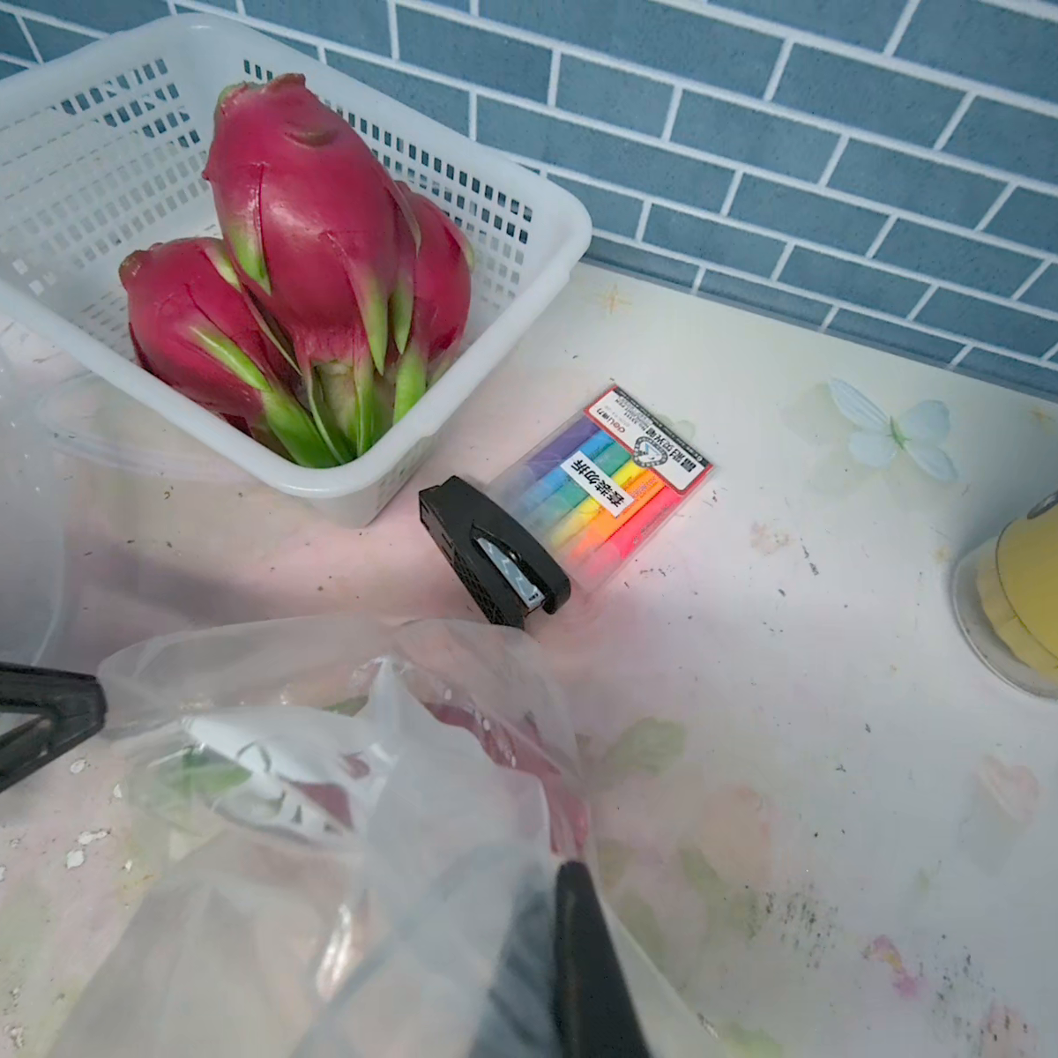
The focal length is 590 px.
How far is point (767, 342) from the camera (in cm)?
51.9
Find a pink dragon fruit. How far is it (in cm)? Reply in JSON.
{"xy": [442, 251], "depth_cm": 37.2}
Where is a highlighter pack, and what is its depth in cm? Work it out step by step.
Position in the image: (577, 504)
Edges: (540, 443), (611, 573)
Size in the image = √((611 − 540)² + (573 − 443)²) = 148 px
Physical size ≈ 10.0 cm
Depth = focal length × physical size / size in the image = 590 × 10.0 / 148 = 39.9 cm
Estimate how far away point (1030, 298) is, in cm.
46.7
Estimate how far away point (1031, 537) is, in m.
0.36
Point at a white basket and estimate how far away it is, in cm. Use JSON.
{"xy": [42, 178], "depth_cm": 38.9}
